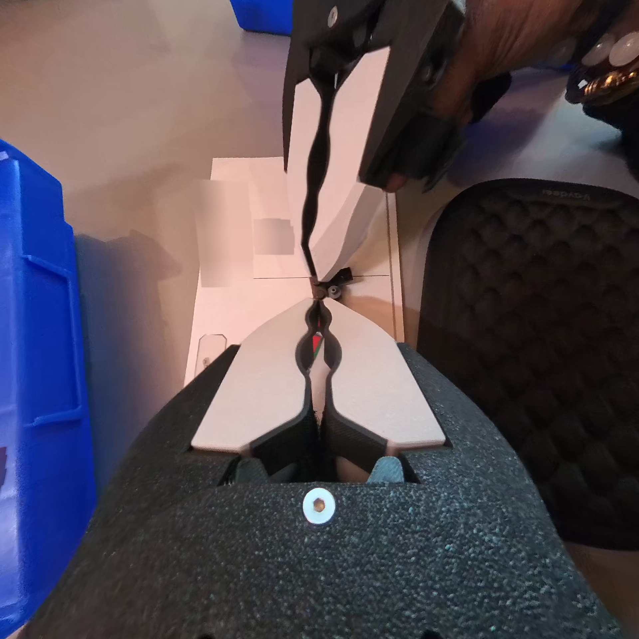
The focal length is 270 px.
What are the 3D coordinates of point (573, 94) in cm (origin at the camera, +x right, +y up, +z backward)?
(12.9, 11.4, -13.6)

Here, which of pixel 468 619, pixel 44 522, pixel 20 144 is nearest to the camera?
pixel 468 619

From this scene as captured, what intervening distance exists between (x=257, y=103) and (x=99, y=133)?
12.5 centimetres

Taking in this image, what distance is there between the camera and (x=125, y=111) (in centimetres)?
21.3

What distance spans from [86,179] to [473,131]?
11.05 inches

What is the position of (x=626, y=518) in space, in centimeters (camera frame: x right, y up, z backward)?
(12.9, -8.4, -11.3)

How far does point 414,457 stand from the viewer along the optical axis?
0.061 meters

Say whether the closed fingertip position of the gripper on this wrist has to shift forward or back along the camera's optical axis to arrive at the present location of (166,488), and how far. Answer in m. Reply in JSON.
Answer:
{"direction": "back", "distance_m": 0.088}

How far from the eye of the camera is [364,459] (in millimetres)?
70

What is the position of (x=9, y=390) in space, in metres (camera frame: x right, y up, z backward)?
(-0.125, -0.029, -0.108)

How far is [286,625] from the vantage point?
0.037 metres

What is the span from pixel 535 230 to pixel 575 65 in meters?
0.075

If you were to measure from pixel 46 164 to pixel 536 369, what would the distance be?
352 millimetres

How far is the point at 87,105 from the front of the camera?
8.55 inches

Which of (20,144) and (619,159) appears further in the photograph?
(20,144)

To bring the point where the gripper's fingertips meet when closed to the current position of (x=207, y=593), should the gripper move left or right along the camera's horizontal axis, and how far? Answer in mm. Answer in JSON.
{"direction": "left", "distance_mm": 17}

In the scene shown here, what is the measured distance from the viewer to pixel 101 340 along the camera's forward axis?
0.167 meters

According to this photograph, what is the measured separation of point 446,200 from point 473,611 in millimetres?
190

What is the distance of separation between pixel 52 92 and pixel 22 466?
0.967ft

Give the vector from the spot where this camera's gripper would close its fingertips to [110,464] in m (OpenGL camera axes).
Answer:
(-0.115, -0.089, -0.004)

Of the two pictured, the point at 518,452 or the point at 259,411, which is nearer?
the point at 259,411

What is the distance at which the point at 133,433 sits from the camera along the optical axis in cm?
15.2

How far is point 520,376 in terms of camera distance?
12.9cm

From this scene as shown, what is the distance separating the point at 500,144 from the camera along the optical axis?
182mm

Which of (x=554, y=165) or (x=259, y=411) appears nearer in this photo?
(x=259, y=411)

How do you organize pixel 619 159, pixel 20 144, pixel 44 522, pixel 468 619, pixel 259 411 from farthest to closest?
pixel 20 144
pixel 619 159
pixel 44 522
pixel 259 411
pixel 468 619

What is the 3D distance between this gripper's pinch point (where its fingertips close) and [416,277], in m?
0.064
